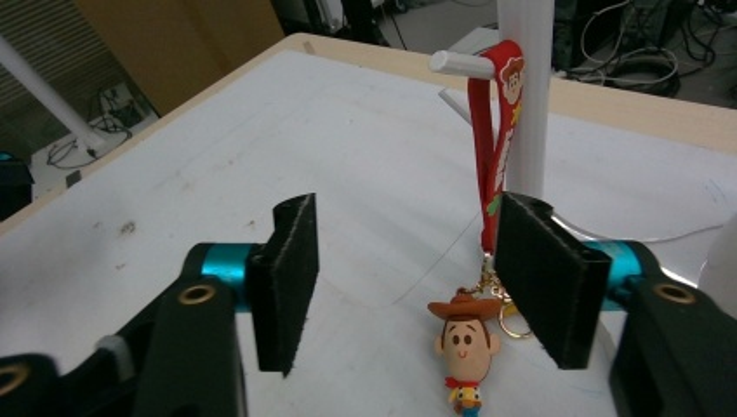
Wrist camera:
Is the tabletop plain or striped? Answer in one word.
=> Plain
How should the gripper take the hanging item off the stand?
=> Grip the strap gently and slide its loop outward off the end of the peg.
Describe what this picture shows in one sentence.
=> A two-jawed black gripper is open over a white table, facing a cowboy figure keychain that hangs by a red strap from a peg on a white stand.
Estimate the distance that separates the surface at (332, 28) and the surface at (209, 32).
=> 0.61 m or so.
